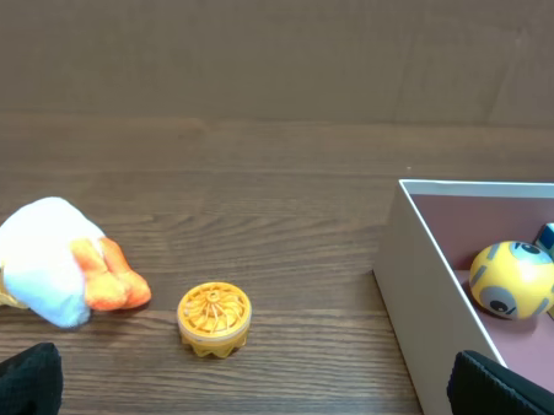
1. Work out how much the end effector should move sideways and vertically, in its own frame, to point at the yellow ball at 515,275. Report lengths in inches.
right by 7.1; down by 3.3
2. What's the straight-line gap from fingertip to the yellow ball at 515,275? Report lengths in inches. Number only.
10.1
